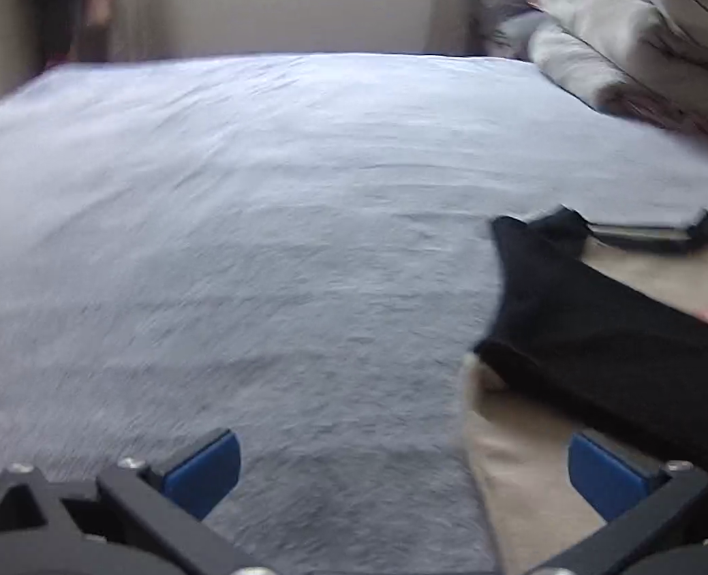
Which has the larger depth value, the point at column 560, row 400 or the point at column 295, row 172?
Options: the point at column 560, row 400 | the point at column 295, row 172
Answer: the point at column 295, row 172
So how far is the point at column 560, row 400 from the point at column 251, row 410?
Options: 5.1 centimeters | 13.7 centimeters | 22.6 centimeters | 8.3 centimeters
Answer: 13.7 centimeters
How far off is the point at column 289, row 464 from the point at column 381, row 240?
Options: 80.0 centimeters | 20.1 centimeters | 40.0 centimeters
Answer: 20.1 centimeters
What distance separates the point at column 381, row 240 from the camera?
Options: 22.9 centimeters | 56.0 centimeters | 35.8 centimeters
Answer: 35.8 centimeters
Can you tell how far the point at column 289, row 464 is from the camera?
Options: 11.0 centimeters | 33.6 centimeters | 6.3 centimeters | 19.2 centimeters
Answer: 19.2 centimeters
